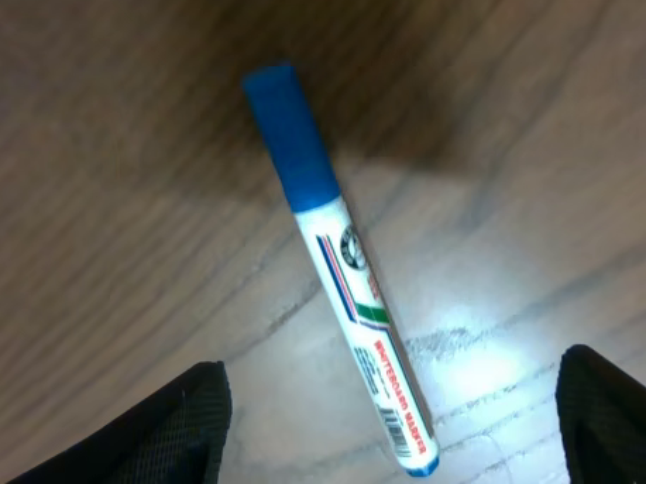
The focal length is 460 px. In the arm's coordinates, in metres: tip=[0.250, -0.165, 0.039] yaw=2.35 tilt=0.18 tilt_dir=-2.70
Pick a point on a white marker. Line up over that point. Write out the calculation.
White marker: pixel (278, 103)
Spot straight below the gripper: (368, 312)
Error right in the picture: about -0.024 m
Error up in the picture: about 0.059 m
Picture right, in the arm's axes = (cos(yaw), sin(yaw)) = (cos(2.35), sin(2.35)) = (-0.703, 0.711)
Picture up, in the arm's axes = (-sin(yaw), cos(yaw)) = (-0.711, -0.703)
Move = error right * picture right + error up * picture up = -0.024 * (-0.703, 0.711) + 0.059 * (-0.711, -0.703) = (-0.025, -0.059) m
Target = tip + move = (0.250, -0.165) + (-0.025, -0.059) = (0.225, -0.224) m
Length of the move = sqrt((-0.025)^2 + (-0.059)^2) = 0.064 m
Lined up before the move (within 0.02 m)? 0.064 >= 0.02, so no
